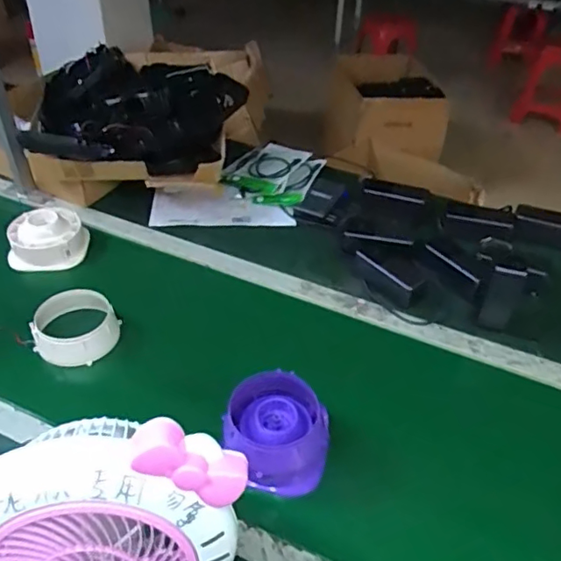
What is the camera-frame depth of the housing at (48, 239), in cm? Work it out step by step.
Edges: (6, 238), (90, 238)
Actual span parallel to the image plane ≈ 15.7 cm
Span in pixels = 90 − 6 = 84 px
Focal length ≈ 560 px
Distance from the camera = focal length × actual span ÷ span in pixels = 560 × 15.7 ÷ 84 = 104.7 cm
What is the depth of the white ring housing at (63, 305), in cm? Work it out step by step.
Edges: (29, 326), (120, 326)
Actual span parallel to the image plane ≈ 14.5 cm
Span in pixels = 120 − 29 = 91 px
Distance from the camera = focal length × actual span ÷ span in pixels = 560 × 14.5 ÷ 91 = 89.2 cm
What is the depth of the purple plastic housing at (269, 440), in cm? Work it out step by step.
Edges: (279, 368), (279, 496)
Actual span parallel to the image plane ≈ 16.7 cm
Span in pixels = 496 − 368 = 128 px
Distance from the camera = focal length × actual span ÷ span in pixels = 560 × 16.7 ÷ 128 = 73.1 cm
